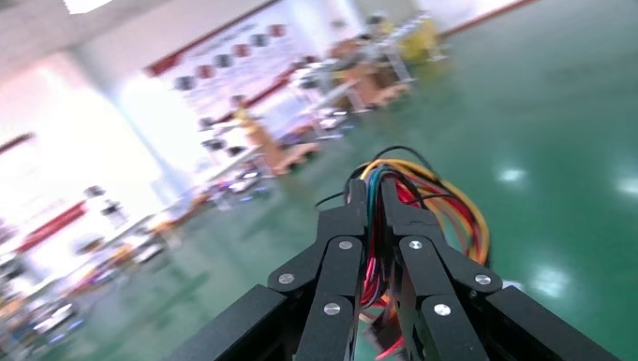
Camera distance of the spot at [303, 269]? Measure in inches. Tell me briefly.
Approximately 4.3 inches.
Distance between the spot at [484, 326] and the spot at [436, 310] please
Measure in inches. Answer in a sentence.
I get 0.6 inches.
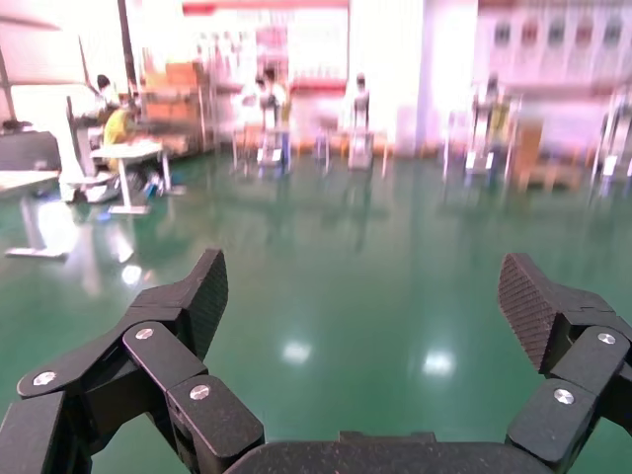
Camera distance of the spot at [316, 313]? Measure in inches. Tell me briefly.
Approximately 111.7 inches.
Distance between the spot at [152, 356] and the spot at [196, 398] please
Measure in inches. Answer in a sentence.
I get 0.8 inches.
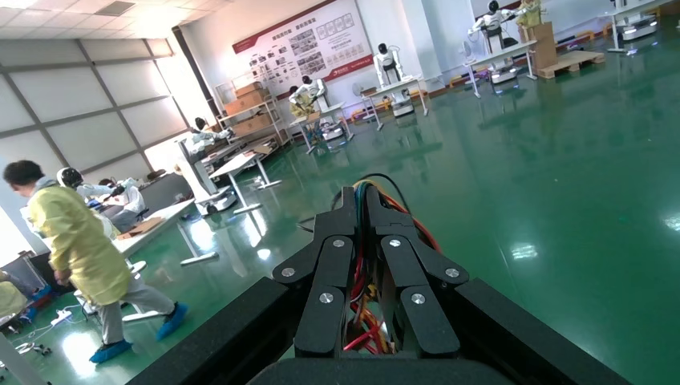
Camera distance of the spot at [604, 354]? Measure in inches. Tell me briefly.
Approximately 58.4 inches.
Distance between the spot at [163, 338] and the spot at [172, 326] please
Measure in inches. Answer in a sentence.
I get 4.3 inches.
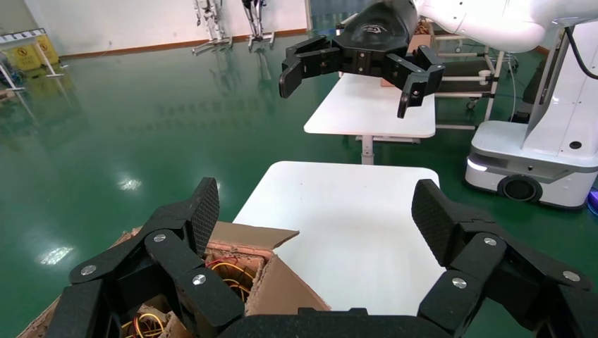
Camera distance of the spot at [446, 310]? Measure in inches. Tell me briefly.
Approximately 3.0 inches.
Distance between the spot at [157, 282] and the spot at [432, 201] please
Measure in inches. Answer in a sentence.
I get 4.6 inches.
